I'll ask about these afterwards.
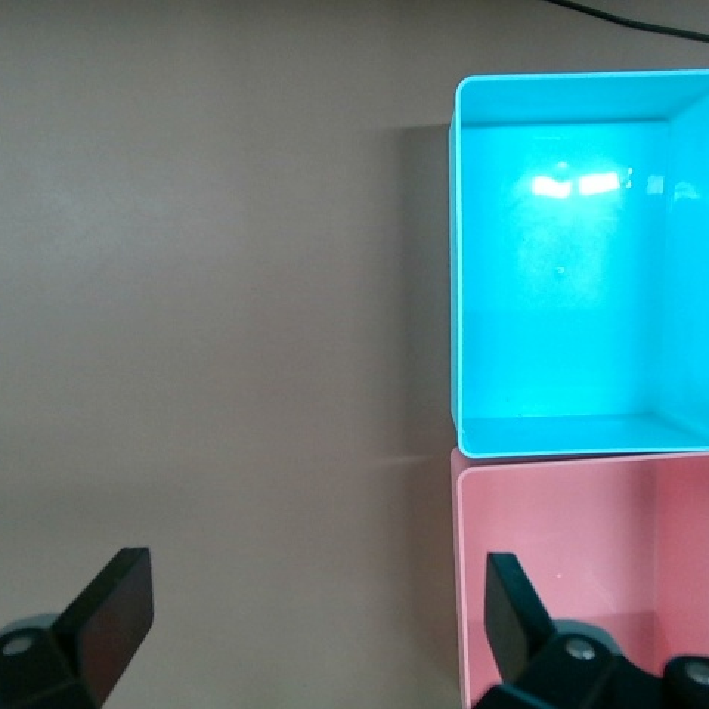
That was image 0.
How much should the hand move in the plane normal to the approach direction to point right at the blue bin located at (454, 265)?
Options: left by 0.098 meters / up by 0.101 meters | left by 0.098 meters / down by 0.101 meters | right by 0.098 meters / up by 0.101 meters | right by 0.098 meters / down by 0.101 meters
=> right by 0.098 meters / up by 0.101 meters
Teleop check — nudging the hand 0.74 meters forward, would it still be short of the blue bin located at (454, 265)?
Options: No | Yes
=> No
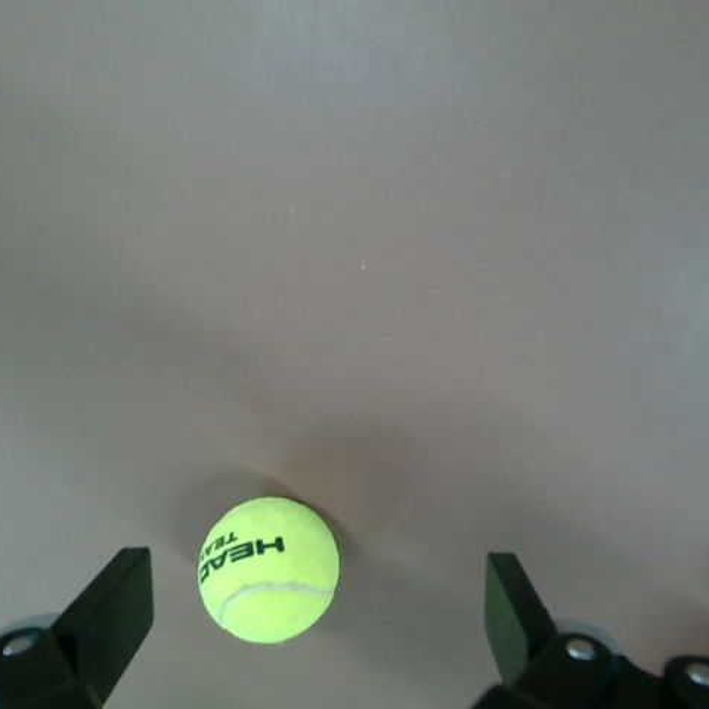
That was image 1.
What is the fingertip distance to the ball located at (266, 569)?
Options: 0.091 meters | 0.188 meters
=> 0.091 meters
